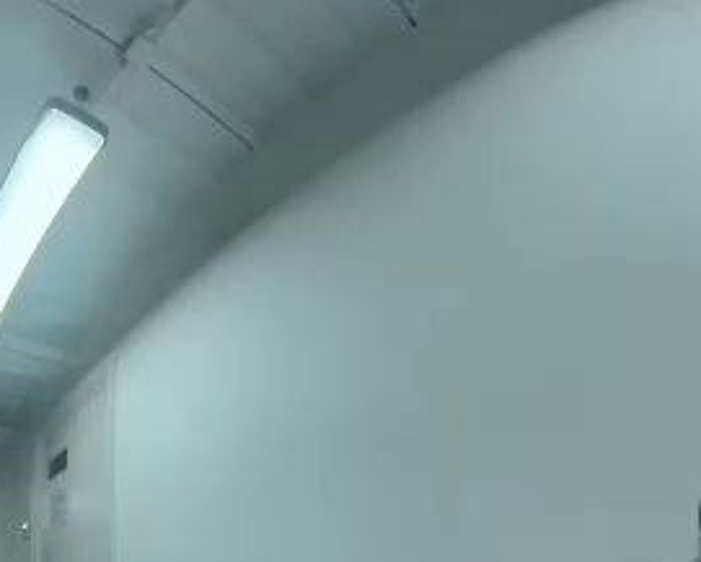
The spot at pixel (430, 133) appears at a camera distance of 105.4 cm.
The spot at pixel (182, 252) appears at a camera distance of 140.3 cm.
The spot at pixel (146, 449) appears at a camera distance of 104.8 cm.
